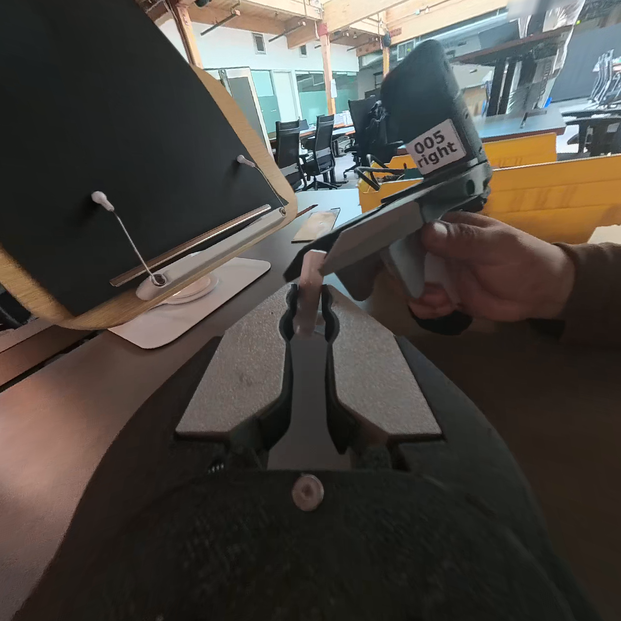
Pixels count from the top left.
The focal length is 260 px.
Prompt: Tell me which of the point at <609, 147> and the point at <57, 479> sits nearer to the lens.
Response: The point at <57, 479>.

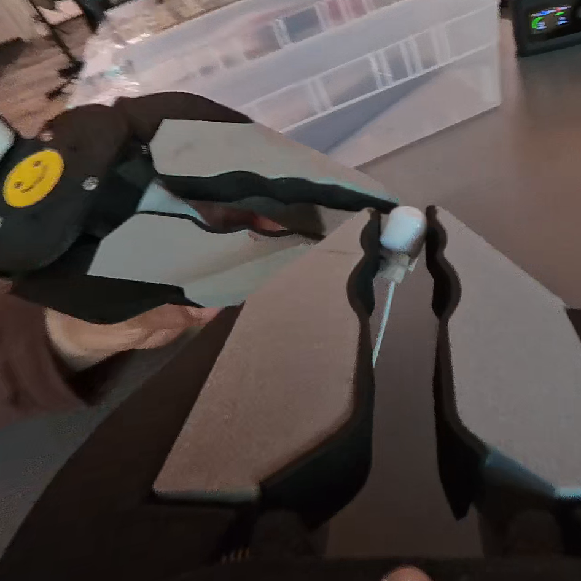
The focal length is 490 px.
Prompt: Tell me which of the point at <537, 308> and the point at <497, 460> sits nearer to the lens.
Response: The point at <497, 460>.

